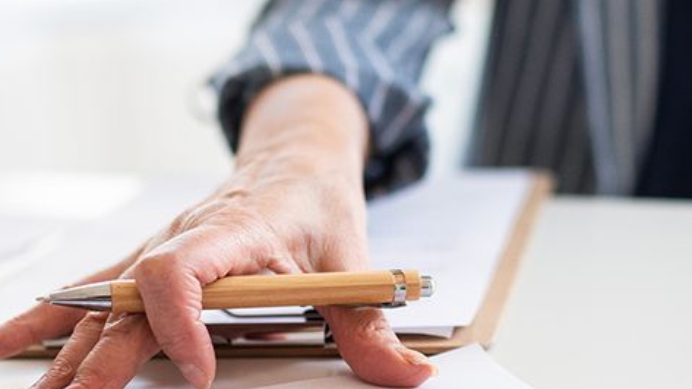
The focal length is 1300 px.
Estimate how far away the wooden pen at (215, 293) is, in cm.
60.0
